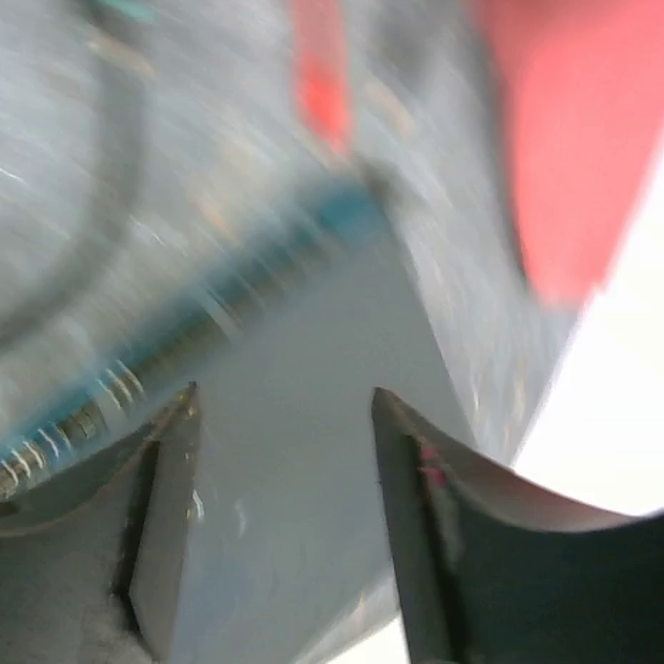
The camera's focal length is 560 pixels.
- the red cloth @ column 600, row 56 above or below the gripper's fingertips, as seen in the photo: Above.
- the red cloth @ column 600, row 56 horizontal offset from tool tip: Right: 184 mm.
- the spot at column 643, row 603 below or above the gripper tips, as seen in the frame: Below.
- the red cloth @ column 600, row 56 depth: 326 mm.
